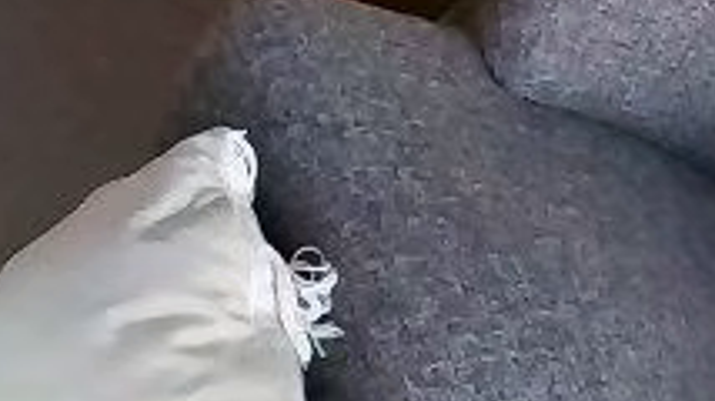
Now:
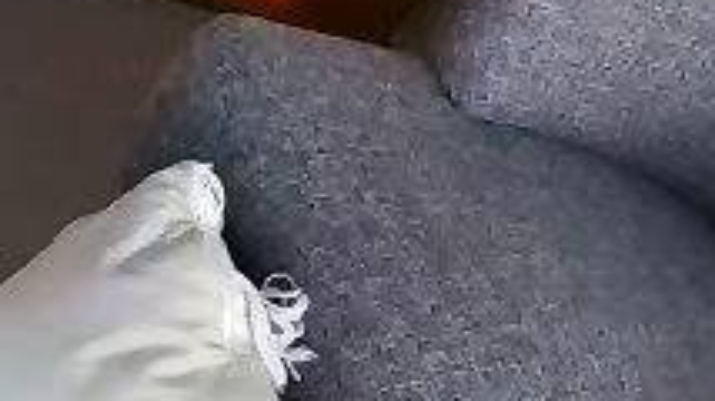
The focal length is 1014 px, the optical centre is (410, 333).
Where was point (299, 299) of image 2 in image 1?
[327, 273]
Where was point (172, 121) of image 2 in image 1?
[208, 88]
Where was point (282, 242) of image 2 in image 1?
[313, 214]
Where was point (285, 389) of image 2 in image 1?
[310, 365]
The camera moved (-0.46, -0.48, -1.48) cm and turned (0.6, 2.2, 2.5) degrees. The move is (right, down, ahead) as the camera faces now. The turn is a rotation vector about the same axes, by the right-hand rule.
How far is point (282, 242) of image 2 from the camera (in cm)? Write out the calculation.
In image 1: (313, 214)
Lens distortion: small
Without the rotation = (313, 214) rotated by (-0.6, -2.2, -2.5) degrees = (269, 229)
Shift in x = 269 - 282 = -13 px
Pixels from centre = 269 - 410 = -141 px
Depth = (focal length * move right - pixels from centre * move ahead) / shift = (1014 * (-0.46) - (-141) * (-1.48)) / (-13) = (-466.44 - 208.68) / (-13) = -675.12 / (-13) = 51.9 cm
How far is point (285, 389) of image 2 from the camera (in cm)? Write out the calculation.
In image 1: (310, 365)
Lens distortion: small
Without the rotation = (310, 365) rotated by (-0.6, -2.2, -2.5) degrees = (272, 381)
Shift in x = 272 - 285 = -13 px
Pixels from centre = 272 - 410 = -138 px
Depth = (focal length * move right - pixels from centre * move ahead) / shift = (1014 * (-0.46) - (-138) * (-1.48)) / (-13) = (-466.44 - 204.24) / (-13) = -670.68 / (-13) = 51.6 cm
